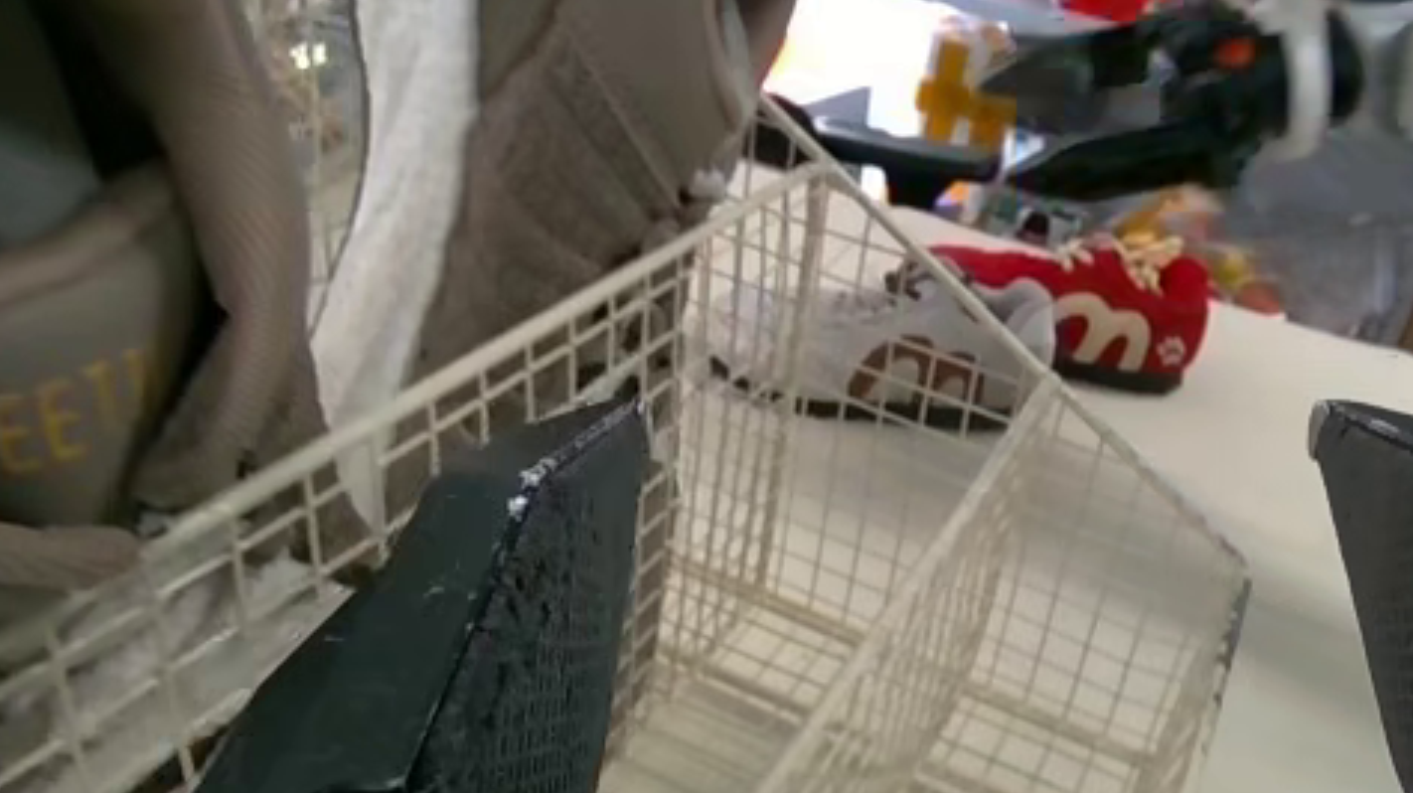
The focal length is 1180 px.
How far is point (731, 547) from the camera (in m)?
0.411
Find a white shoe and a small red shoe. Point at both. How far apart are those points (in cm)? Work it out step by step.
White shoe: pixel (863, 371), depth ~ 52.7 cm
Small red shoe: pixel (1128, 302), depth ~ 59.8 cm
Offset across the image ~ 13.8 cm
Depth offset = 59.8 - 52.7 = 7.1 cm
Straight-line distance = sqrt(offset across the image**2 + depth offset**2) = sqrt(13.8**2 + 7.1**2) = 15.5 cm
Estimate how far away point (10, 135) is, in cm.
12.6
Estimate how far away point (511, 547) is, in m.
0.069
